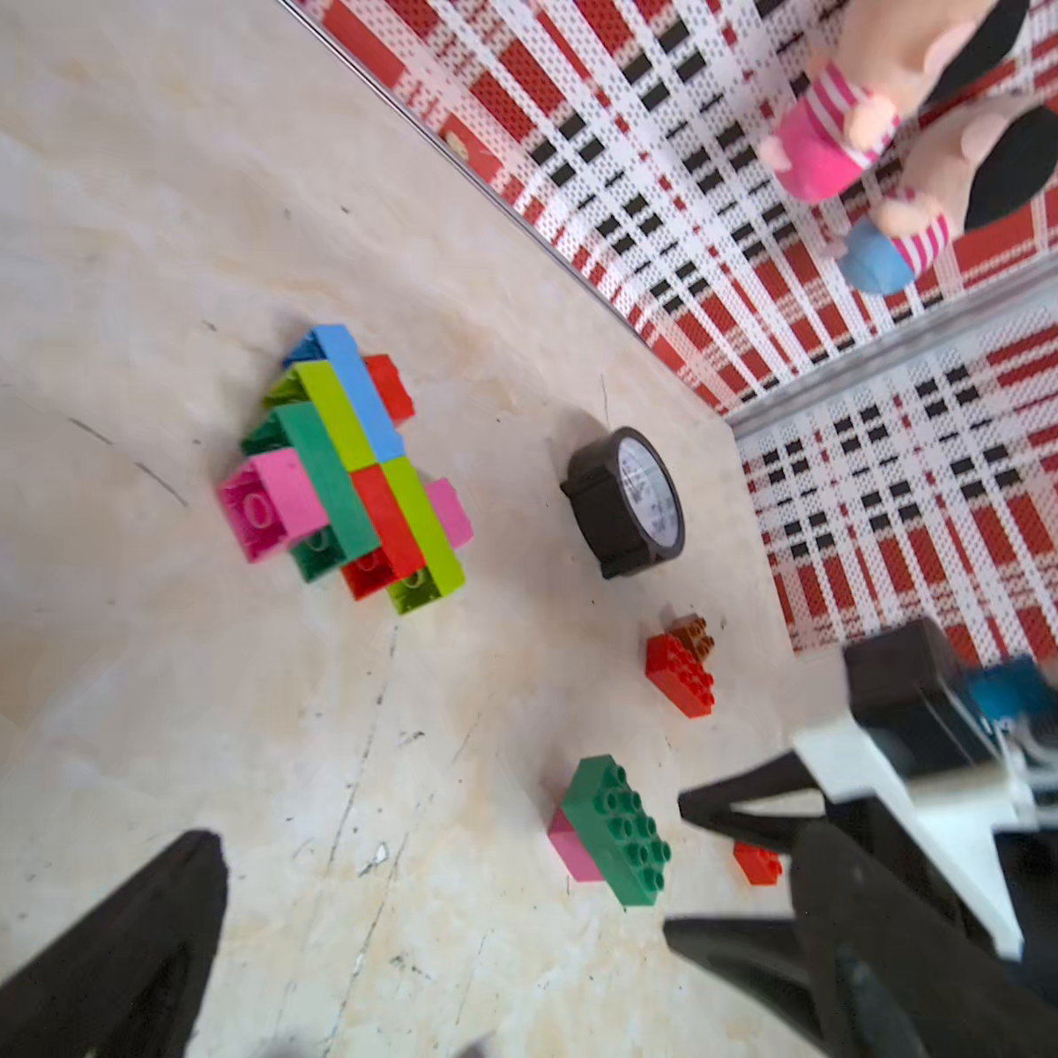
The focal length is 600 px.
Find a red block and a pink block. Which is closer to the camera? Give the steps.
Red block: at (681, 677), depth ≈ 44.2 cm
Pink block: at (269, 501), depth ≈ 22.5 cm
Compare the depths: 22.5 < 44.2
Answer: pink block
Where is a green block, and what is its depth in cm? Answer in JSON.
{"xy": [610, 821], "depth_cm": 29.6}
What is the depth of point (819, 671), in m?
0.18
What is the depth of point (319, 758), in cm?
23.3
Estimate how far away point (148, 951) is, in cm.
7.7
